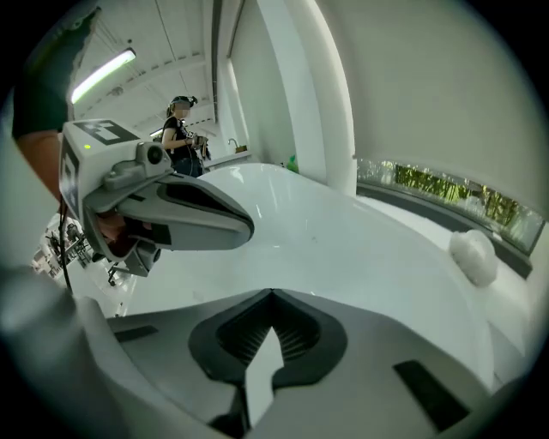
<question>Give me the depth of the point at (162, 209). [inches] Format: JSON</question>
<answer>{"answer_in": 3.1}</answer>
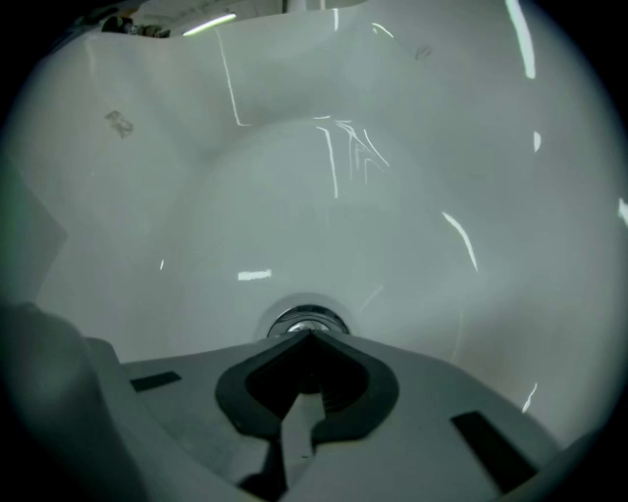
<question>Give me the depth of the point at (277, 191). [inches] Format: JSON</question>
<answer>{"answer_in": 9.8}</answer>
